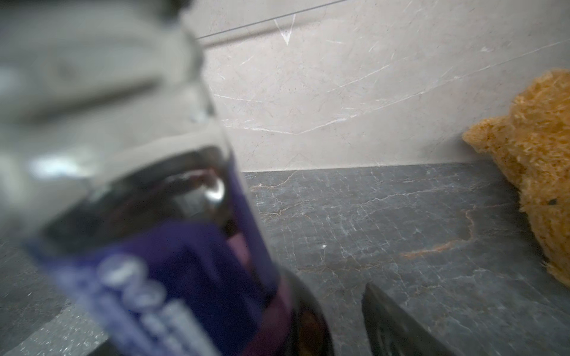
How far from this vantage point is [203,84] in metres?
0.36

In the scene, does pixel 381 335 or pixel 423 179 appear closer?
pixel 381 335

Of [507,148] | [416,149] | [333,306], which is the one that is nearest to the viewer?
[333,306]

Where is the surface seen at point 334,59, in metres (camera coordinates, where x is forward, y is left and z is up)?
(0.296, -0.087, 0.165)

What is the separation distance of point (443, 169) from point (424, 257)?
0.564ft

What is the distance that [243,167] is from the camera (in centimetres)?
42.2

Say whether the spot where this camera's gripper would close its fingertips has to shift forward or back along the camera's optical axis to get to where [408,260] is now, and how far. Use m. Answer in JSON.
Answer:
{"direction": "forward", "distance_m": 0.110}

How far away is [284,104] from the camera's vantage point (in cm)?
34.4

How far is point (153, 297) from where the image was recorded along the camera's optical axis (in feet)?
0.58

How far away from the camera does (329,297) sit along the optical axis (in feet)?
0.63

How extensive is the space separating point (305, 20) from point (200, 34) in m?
0.17

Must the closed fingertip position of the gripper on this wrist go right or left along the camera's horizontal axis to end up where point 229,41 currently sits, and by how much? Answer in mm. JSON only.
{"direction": "left", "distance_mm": 74}

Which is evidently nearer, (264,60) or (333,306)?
(333,306)

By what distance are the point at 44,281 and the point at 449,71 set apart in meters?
0.61

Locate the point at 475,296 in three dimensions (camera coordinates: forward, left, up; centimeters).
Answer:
(17.1, -17.1, -9.4)

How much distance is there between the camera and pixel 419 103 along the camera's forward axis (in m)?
0.30

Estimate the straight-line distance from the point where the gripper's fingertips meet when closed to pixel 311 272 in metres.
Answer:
0.13

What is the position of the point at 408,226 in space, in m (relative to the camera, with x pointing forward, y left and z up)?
(0.237, -0.158, -0.054)

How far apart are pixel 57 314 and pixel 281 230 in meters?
0.27

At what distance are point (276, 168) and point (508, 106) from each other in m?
0.35

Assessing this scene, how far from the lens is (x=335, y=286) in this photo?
0.648 ft

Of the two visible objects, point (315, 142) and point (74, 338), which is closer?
point (74, 338)

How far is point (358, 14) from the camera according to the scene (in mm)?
266

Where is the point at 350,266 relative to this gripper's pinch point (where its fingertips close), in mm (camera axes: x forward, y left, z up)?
(116, -78, -37)

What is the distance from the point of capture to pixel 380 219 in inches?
10.01

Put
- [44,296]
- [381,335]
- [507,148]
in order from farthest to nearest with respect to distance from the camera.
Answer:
1. [44,296]
2. [507,148]
3. [381,335]

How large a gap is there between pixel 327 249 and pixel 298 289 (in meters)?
0.06
